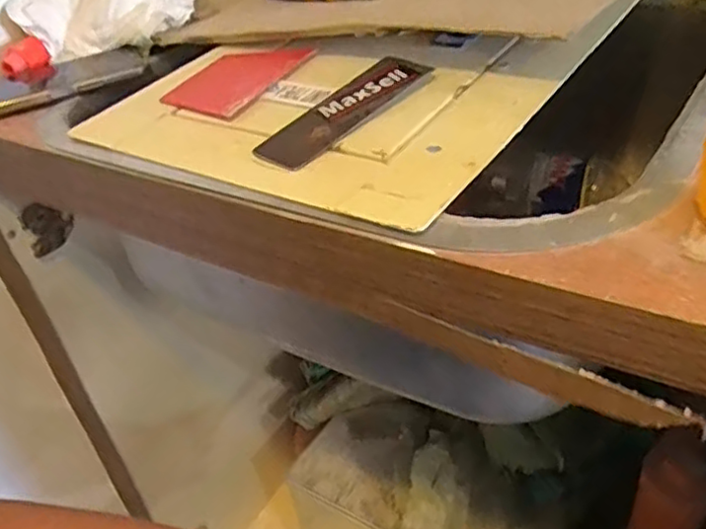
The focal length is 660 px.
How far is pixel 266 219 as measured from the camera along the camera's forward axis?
0.37m

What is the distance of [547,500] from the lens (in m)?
0.75

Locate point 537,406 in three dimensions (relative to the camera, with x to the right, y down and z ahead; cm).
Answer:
(11.4, 8.8, 40.8)

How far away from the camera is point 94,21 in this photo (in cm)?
60.8

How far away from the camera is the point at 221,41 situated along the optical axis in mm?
555

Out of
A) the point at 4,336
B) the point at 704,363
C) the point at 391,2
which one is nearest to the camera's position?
the point at 704,363

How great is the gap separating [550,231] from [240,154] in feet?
0.65

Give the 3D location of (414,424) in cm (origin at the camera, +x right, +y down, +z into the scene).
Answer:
(8.0, 20.9, 85.8)

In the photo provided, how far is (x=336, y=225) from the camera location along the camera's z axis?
1.122 ft

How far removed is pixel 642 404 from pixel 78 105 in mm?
477

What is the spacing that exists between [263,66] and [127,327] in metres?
0.38

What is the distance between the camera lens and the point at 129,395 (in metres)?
0.77

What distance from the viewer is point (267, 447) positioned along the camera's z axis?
105.6 cm

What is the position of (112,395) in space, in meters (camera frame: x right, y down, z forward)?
(-0.272, 0.148, 0.747)

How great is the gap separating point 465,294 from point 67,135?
325 millimetres

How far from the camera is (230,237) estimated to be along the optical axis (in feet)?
1.31

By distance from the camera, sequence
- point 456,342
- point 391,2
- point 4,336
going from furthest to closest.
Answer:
point 4,336
point 391,2
point 456,342

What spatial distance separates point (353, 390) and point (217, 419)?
0.20 m

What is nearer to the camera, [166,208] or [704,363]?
[704,363]

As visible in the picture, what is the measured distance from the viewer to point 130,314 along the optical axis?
76.3 cm

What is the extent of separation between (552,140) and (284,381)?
0.57m

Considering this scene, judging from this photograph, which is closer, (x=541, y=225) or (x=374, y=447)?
(x=541, y=225)

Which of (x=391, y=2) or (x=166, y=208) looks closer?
(x=166, y=208)
